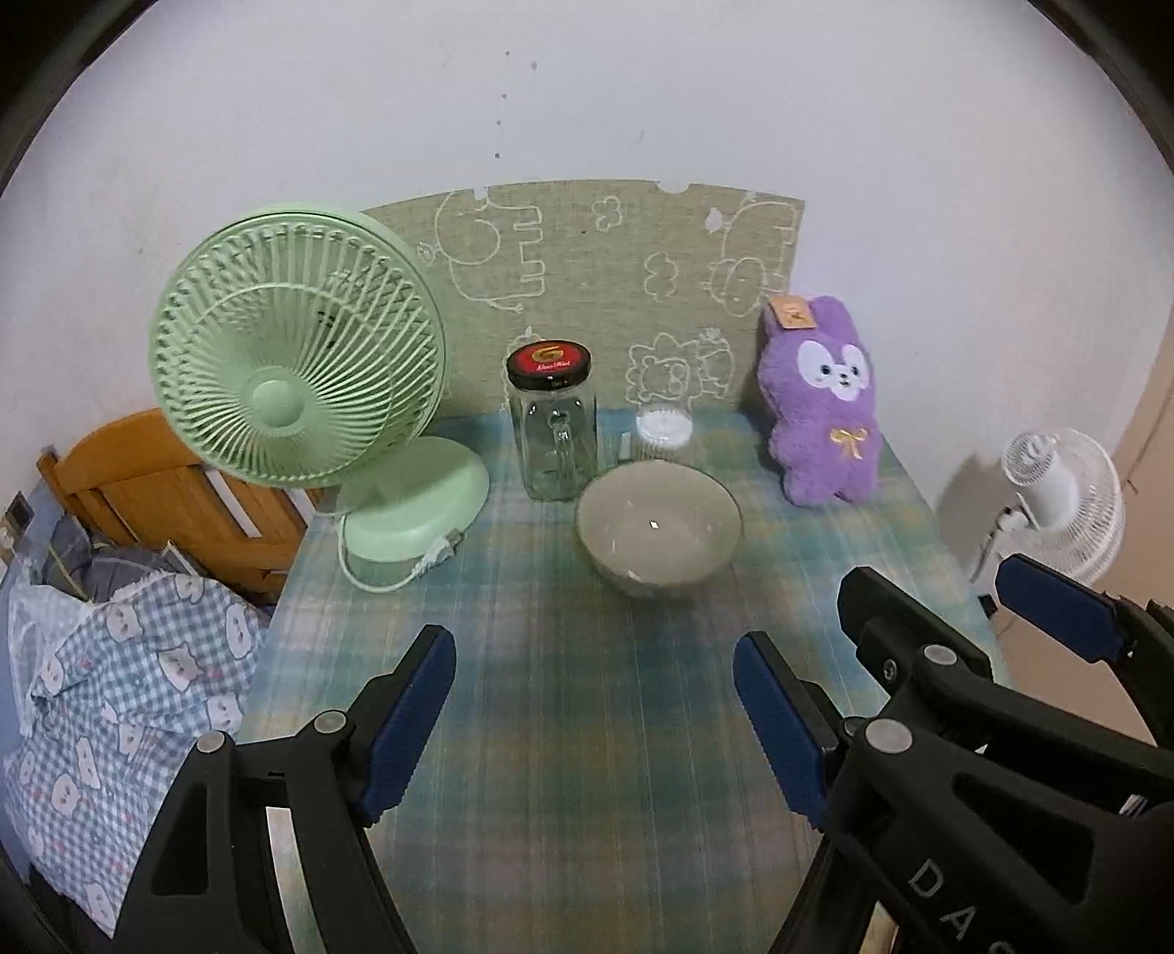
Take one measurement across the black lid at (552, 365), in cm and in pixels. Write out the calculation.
Actual size ≈ 7.0 cm
Opposite edges: (506, 365), (590, 365)
Size in the image = 590 − 506 = 84 px
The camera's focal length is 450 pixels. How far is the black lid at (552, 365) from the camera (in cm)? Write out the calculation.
Depth = focal length × actual size ÷ size in the image = 450 × 7.0 ÷ 84 = 37.5 cm
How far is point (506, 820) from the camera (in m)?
0.25
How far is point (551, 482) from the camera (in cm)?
42.3
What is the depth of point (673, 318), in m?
0.45
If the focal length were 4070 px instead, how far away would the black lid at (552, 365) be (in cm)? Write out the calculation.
Depth = focal length × actual size ÷ size in the image = 4070 × 7.0 ÷ 84 = 339.2 cm
